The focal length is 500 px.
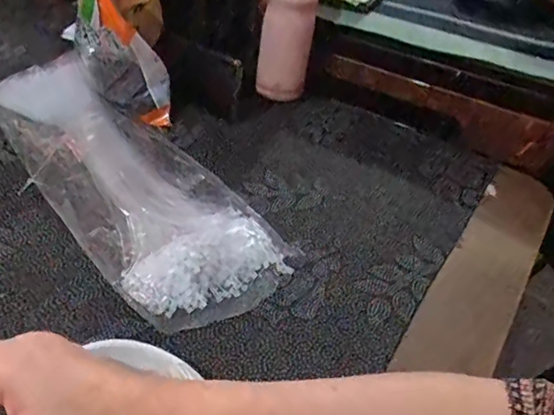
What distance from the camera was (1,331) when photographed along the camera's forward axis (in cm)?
36.7

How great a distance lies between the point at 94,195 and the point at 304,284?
22.1cm

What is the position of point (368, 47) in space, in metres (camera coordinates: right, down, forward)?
(0.117, -0.205, 0.643)

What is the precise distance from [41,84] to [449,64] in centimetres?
50.2

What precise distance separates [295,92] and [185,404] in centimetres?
47.6

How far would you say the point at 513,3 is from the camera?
718 mm

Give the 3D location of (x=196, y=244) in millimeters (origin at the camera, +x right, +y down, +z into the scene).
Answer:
(-66, 30, 404)

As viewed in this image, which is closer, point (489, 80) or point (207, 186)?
point (207, 186)

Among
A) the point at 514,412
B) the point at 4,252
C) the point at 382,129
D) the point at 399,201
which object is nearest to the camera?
the point at 514,412

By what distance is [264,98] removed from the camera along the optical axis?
2.154ft

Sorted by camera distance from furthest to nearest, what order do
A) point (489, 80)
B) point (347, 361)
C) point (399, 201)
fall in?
point (489, 80), point (399, 201), point (347, 361)

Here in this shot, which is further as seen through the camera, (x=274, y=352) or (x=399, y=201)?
(x=399, y=201)

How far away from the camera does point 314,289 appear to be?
420mm

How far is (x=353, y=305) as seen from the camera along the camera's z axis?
1.356 ft

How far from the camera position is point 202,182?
0.485 meters

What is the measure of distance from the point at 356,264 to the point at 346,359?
3.84 inches

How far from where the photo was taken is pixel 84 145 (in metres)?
0.522

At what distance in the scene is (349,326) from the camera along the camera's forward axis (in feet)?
1.304

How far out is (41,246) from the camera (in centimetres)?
42.9

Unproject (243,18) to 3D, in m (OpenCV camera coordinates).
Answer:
(-0.041, -0.232, 0.615)

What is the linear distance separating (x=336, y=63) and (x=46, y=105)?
37.7cm

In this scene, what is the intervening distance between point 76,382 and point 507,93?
1.772ft

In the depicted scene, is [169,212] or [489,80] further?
[489,80]
